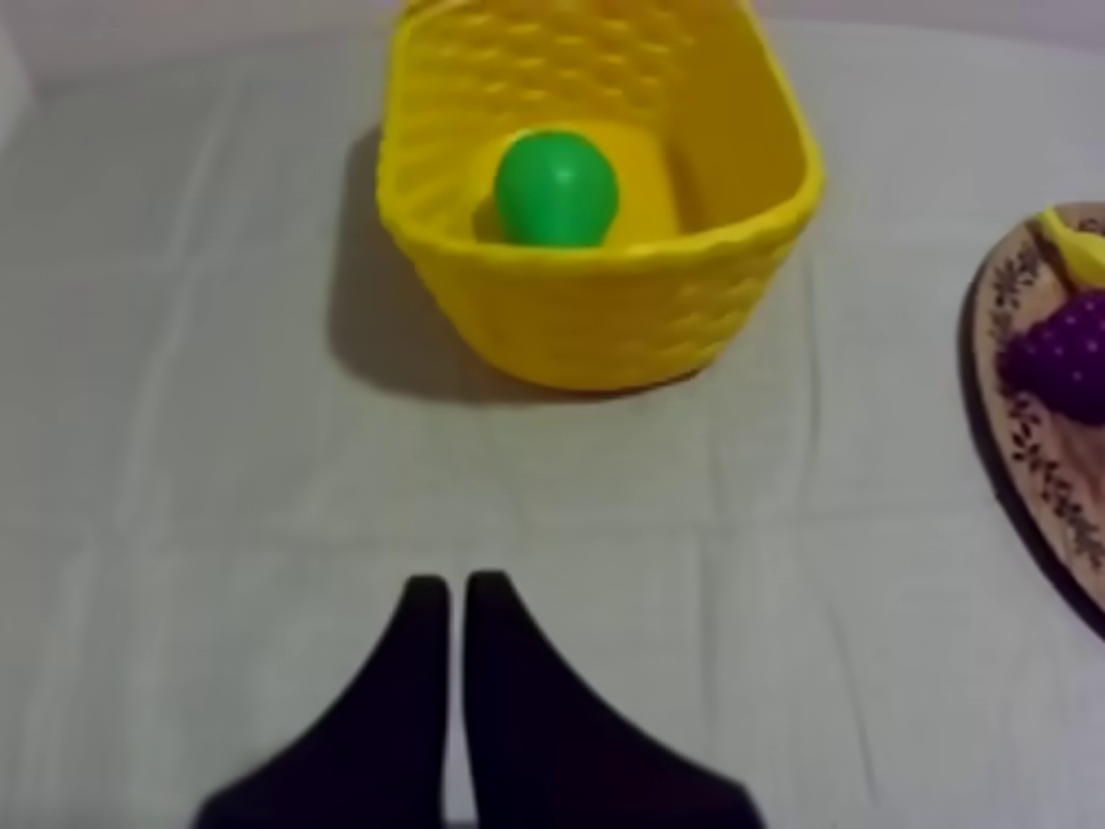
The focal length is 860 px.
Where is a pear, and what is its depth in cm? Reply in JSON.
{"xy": [559, 186], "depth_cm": 40.7}
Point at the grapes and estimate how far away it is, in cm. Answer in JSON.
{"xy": [1099, 353], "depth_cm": 33.5}
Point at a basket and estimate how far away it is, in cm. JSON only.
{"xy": [609, 309], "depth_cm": 33.9}
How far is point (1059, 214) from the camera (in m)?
0.423
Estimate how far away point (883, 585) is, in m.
0.340
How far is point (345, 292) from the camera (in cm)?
47.5
